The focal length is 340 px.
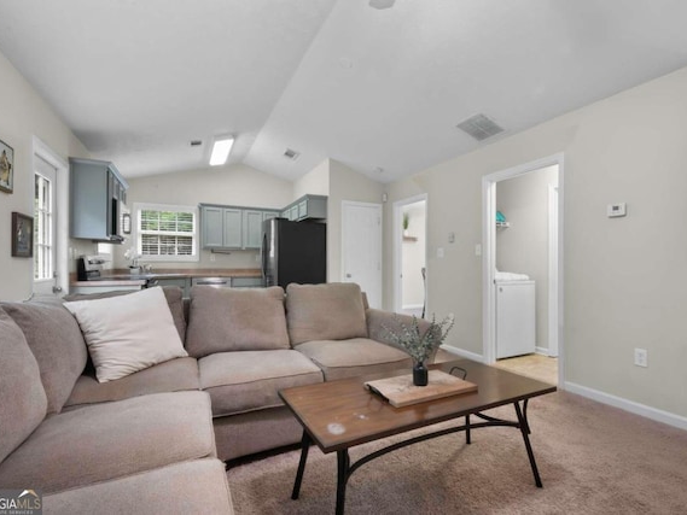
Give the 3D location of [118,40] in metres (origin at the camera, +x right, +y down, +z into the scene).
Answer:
(-1.44, -1.39, 2.23)

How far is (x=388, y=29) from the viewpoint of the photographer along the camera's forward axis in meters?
2.53

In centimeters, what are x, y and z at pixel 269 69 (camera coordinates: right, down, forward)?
(-67, -172, 315)

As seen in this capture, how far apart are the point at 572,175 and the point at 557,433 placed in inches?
77.0

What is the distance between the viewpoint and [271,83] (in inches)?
135

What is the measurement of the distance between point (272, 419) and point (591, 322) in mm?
2471

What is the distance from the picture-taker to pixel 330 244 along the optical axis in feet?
16.2

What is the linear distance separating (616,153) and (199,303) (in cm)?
314

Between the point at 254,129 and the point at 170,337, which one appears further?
the point at 254,129

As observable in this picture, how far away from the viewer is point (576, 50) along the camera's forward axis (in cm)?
218

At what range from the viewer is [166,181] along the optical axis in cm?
592

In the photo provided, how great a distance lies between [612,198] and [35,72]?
13.8 ft

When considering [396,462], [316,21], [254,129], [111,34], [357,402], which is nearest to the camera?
[357,402]

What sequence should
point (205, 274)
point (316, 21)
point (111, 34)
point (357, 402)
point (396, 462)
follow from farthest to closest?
1. point (205, 274)
2. point (316, 21)
3. point (111, 34)
4. point (396, 462)
5. point (357, 402)

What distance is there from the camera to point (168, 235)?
5.94 m

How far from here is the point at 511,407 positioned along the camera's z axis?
2.47m

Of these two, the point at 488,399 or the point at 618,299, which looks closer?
the point at 488,399

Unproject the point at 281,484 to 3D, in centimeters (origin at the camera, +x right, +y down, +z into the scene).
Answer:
(-28, 105, 159)

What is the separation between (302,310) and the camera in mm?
2567

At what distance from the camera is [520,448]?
1.89 m

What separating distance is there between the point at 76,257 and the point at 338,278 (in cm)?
304

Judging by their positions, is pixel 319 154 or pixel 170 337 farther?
pixel 319 154

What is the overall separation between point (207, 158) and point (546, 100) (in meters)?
4.72
